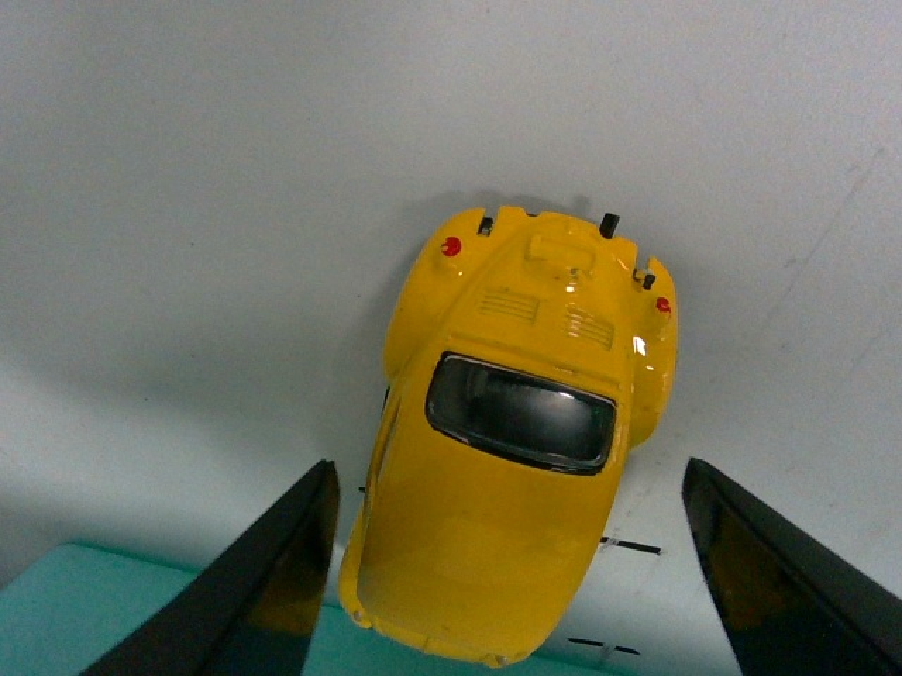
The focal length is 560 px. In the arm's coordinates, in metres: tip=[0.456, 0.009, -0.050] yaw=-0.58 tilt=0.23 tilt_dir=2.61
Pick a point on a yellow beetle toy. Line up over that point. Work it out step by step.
Yellow beetle toy: pixel (515, 451)
Where the gripper would land: (499, 464)
Offset right in the image ≈ 0.003 m
Offset up in the image ≈ 0.017 m
Image right, in the arm's axes = (cos(yaw), sin(yaw)) = (cos(-0.58), sin(-0.58)) = (0.836, -0.548)
Image up, in the arm's axes = (-sin(yaw), cos(yaw)) = (0.548, 0.836)
Move = offset right × image right + offset up × image up = 0.003 × (0.836, -0.548) + 0.017 × (0.548, 0.836) = (0.012, 0.013) m
Target = tip + move = (0.456, 0.009) + (0.012, 0.013) = (0.468, 0.022) m
Length of the move = √(0.012² + 0.013²) = 0.018 m
Lined up to begin with (within 0.02 m)? 0.018 < 0.02, so yes
